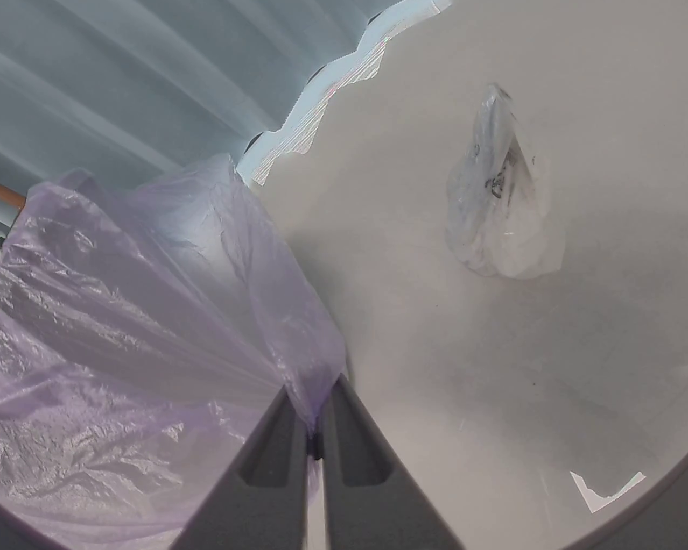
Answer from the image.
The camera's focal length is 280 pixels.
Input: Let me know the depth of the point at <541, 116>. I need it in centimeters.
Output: The depth is 19.9 cm.
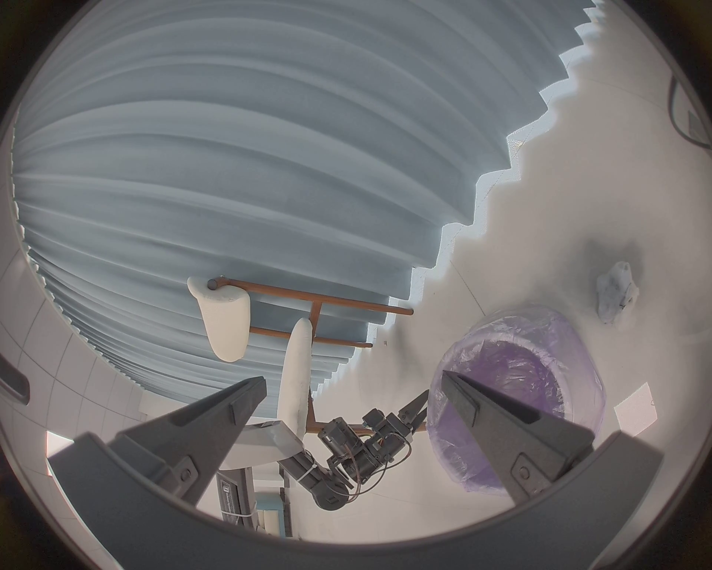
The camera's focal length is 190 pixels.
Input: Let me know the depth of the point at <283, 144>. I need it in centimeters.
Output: The depth is 37.7 cm.
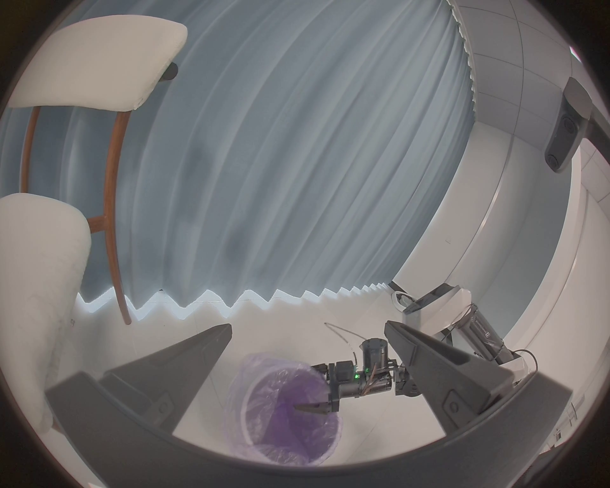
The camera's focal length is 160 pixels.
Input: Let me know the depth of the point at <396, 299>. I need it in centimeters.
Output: The depth is 166.6 cm.
